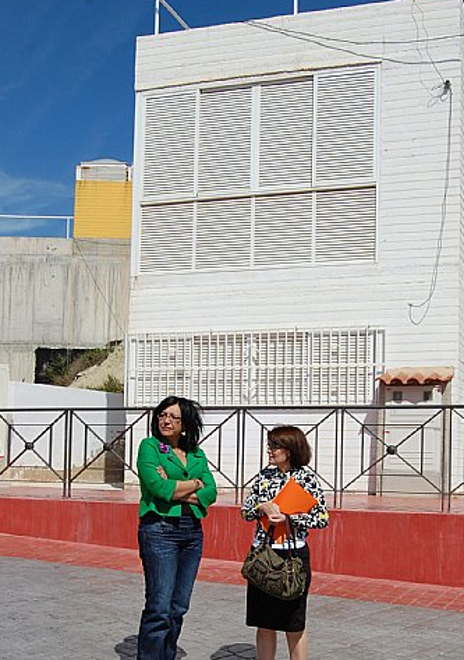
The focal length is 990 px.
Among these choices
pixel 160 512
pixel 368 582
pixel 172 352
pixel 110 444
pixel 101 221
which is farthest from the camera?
pixel 101 221

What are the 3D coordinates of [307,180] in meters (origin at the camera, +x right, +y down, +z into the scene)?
(1.15, -2.28, 15.19)

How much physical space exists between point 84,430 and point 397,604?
20.9 ft

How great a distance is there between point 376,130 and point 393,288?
2.40 meters

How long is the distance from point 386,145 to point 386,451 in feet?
17.8

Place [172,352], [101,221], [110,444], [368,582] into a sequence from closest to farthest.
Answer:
[368,582] → [110,444] → [172,352] → [101,221]

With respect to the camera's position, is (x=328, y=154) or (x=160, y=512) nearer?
(x=160, y=512)

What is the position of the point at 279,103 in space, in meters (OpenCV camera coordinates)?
(0.74, -3.52, 15.55)

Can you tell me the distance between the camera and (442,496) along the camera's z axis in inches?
397

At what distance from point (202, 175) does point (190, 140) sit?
0.64 meters

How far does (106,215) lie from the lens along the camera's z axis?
28.0 m

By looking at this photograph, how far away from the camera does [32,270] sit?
27218 mm

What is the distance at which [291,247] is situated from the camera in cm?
1524

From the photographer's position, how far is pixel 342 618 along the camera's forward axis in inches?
318

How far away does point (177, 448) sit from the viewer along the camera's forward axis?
5.83 m

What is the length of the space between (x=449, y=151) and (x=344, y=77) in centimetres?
204

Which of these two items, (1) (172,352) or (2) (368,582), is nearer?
(2) (368,582)

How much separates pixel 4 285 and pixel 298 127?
13994 mm

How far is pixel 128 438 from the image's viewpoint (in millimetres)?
14347

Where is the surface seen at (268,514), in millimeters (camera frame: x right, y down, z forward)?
(203, 1032, 5520)

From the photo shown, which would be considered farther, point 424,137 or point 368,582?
point 424,137

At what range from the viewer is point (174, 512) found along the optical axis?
5.61 metres

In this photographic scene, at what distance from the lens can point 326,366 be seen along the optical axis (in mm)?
14531
